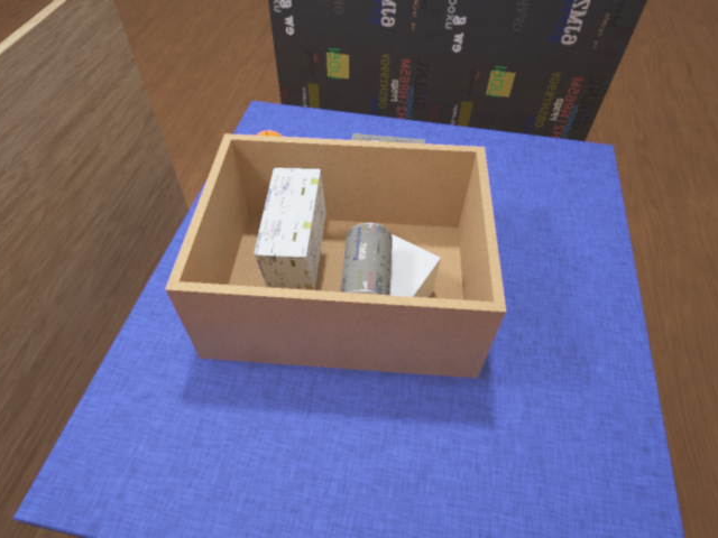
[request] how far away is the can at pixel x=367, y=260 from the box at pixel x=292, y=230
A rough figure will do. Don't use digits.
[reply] Eleven centimetres.
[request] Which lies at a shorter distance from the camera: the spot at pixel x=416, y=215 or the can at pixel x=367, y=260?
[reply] The can at pixel x=367, y=260.
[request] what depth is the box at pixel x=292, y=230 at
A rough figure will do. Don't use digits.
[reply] Sixty-six centimetres.
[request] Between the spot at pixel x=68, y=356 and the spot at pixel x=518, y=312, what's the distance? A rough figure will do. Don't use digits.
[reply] Ninety-one centimetres.
